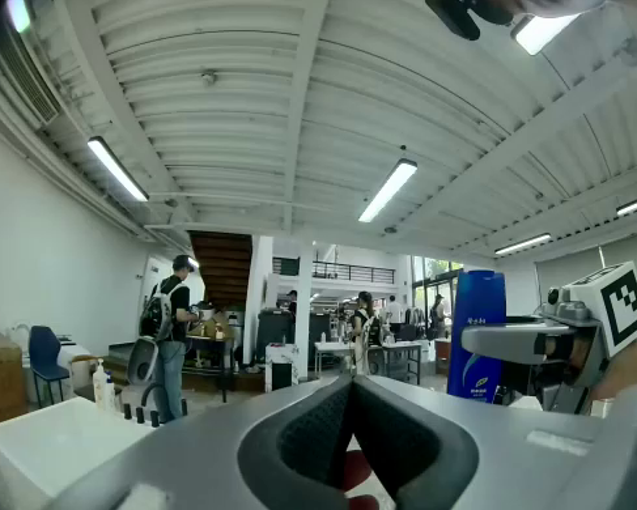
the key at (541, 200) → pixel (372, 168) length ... Can't see any key.
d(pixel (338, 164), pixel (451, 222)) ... 232 centimeters.
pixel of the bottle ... (479, 298)
